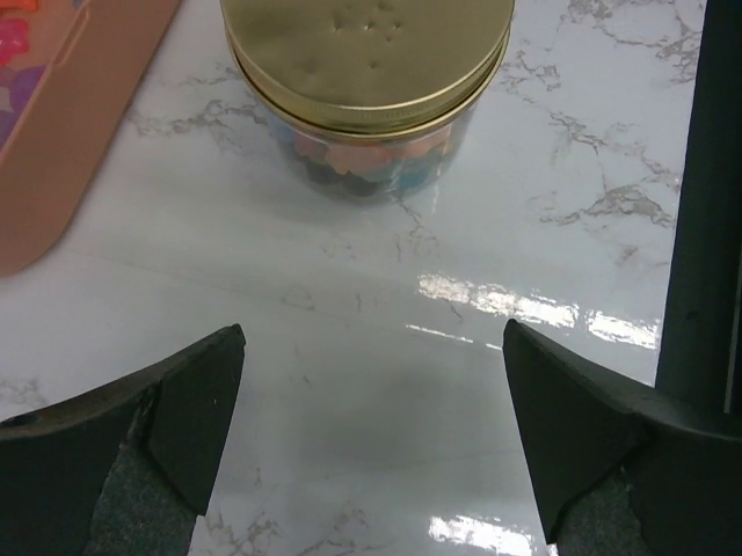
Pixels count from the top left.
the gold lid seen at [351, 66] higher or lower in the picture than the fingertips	higher
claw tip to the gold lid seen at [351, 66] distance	8.1cm
